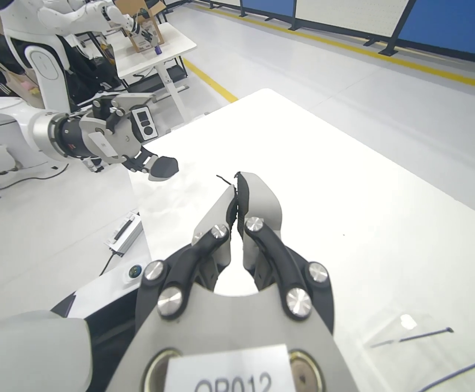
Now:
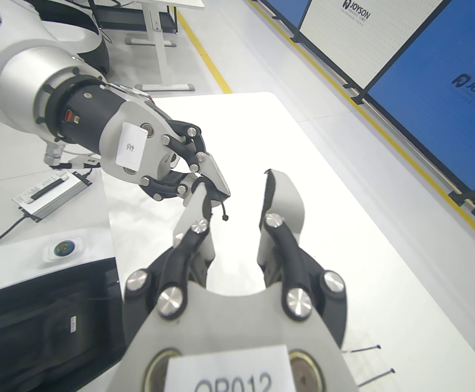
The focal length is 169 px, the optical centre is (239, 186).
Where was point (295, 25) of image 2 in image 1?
[290, 15]
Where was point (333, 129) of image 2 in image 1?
[365, 95]
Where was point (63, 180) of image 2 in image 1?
[131, 220]
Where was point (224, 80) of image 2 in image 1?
[234, 96]
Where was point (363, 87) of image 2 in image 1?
[389, 34]
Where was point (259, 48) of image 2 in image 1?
[260, 54]
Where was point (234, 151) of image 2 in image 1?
[237, 153]
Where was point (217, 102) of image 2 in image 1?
[215, 117]
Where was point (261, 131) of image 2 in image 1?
[260, 127]
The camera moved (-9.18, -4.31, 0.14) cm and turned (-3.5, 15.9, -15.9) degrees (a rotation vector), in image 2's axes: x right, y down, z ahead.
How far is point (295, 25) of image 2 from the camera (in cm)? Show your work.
Match in image 1: (290, 15)
Lens distortion: small
Without the rotation = (290, 15) rotated by (3.5, -15.9, 15.9) degrees = (288, 22)
Disparity in x = 288 - 295 = -7 px, too small to triangulate
Estimated depth ≈ 238.7 cm
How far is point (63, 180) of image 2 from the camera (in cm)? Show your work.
Match in image 1: (131, 220)
Lens distortion: too large to triangulate
Estimated depth ≈ 84.8 cm
